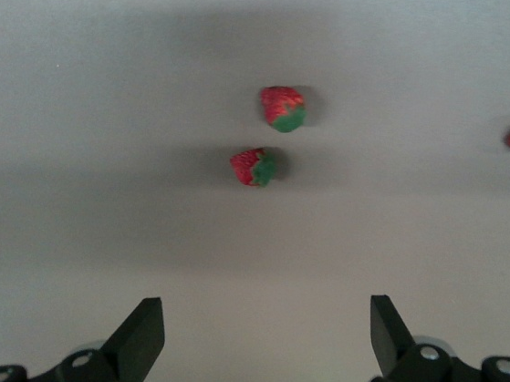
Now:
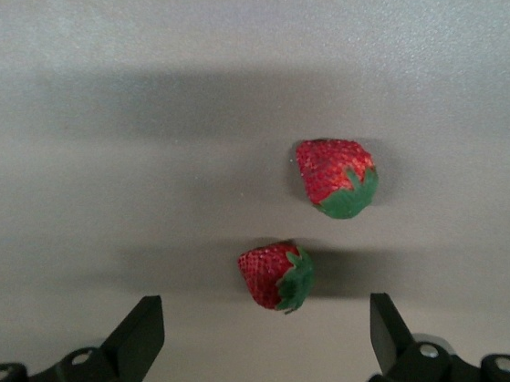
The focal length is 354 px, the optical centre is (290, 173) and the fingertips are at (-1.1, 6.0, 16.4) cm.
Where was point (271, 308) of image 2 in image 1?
[248, 184]
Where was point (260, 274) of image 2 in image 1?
[242, 165]
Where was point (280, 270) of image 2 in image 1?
[252, 162]
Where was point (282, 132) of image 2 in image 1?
[251, 78]
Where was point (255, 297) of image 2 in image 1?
[240, 179]
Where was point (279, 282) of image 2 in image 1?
[252, 169]
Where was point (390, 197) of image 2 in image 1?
[317, 121]
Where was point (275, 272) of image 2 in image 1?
[250, 163]
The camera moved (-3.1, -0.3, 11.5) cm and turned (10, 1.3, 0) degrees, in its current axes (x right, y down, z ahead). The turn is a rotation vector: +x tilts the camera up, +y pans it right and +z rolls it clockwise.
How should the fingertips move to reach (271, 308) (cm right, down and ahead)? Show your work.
In image 1: (248, 184)
Lens distortion: small
Without the rotation = (248, 184) rotated by (-10, -1.3, 0) degrees = (239, 247)
Disparity in y = 247 - 308 = -61 px
Pixels from centre = 247 - 173 = 74 px
Depth = (focal length * move down - pixels from centre * move ahead) / disparity = (354 * (-0.3) - 74 * 11.5) / (-61) = (-106.2 - 851) / (-61) = -957.2 / (-61) = 15.7 cm
Right of the camera = (x - centre x) * depth / focal length = (271 - 290) * 15.7 / 354 = -0.8 cm
Down from the camera = (y - centre y) * depth / focal length = (308 - 173) * 15.7 / 354 = 6.0 cm
Offset = (right, down, depth) - fingertips = (-0.8, 6.0, 15.7) - (-1.1, 6.0, 16.4) = (0.3, 0.0, -0.7) cm
Would closing now pinch that exact spot? yes
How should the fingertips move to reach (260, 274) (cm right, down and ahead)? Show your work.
In image 1: (242, 165)
Lens distortion: small
Without the rotation = (242, 165) rotated by (-10, -1.3, 0) degrees = (233, 227)
Disparity in y = 227 - 274 = -47 px
Pixels from centre = 227 - 173 = 54 px
Depth = (focal length * move down - pixels from centre * move ahead) / disparity = (354 * (-0.3) - 54 * 11.5) / (-47) = (-106.2 - 621) / (-47) = -727.2 / (-47) = 15.5 cm
Right of the camera = (x - centre x) * depth / focal length = (260 - 290) * 15.5 / 354 = -1.3 cm
Down from the camera = (y - centre y) * depth / focal length = (274 - 173) * 15.5 / 354 = 4.4 cm
Offset = (right, down, depth) - fingertips = (-1.3, 4.4, 15.5) - (-1.1, 6.0, 16.4) = (-0.2, -1.6, -0.9) cm
Would closing now pinch that exact spot? maybe
